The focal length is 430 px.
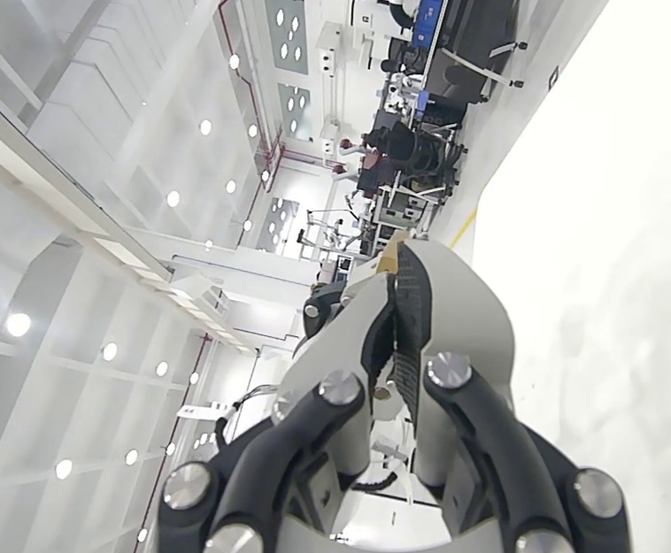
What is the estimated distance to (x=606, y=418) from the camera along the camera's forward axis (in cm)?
27.3

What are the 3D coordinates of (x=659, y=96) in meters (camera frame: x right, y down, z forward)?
(0.227, -0.127, 0.267)

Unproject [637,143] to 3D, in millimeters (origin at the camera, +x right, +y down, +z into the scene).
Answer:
(223, -99, 286)

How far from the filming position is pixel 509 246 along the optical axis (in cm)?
51.6

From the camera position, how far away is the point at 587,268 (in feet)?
1.078

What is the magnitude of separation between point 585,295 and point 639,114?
5.64 inches

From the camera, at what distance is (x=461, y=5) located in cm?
280.3

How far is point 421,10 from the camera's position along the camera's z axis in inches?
109.93

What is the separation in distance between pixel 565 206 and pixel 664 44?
0.151 m

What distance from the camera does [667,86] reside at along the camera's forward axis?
10.26 inches

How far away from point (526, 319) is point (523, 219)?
127 mm

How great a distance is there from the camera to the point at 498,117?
11.161ft

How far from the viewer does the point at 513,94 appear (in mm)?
3110

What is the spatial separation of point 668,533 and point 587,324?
0.153m

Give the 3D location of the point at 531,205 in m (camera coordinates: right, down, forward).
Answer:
(0.225, -0.084, 0.464)

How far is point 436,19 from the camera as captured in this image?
110.71 inches
